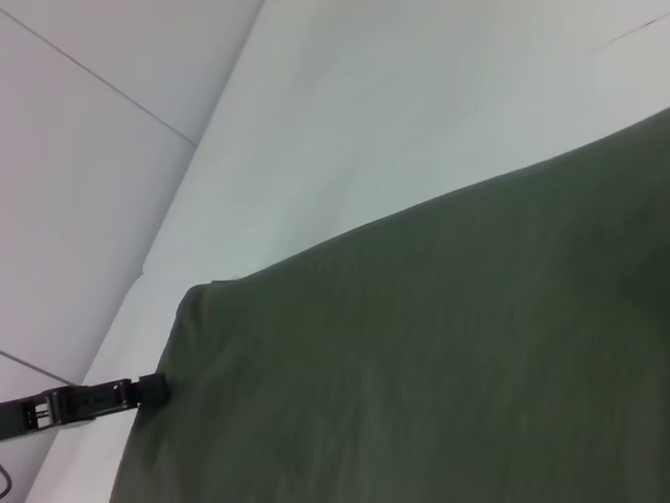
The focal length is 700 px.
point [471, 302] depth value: 0.364 metres
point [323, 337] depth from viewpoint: 0.464 metres
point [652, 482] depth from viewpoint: 0.239 metres
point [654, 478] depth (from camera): 0.239 metres
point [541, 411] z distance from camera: 0.292 metres
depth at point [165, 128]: 1.025 metres
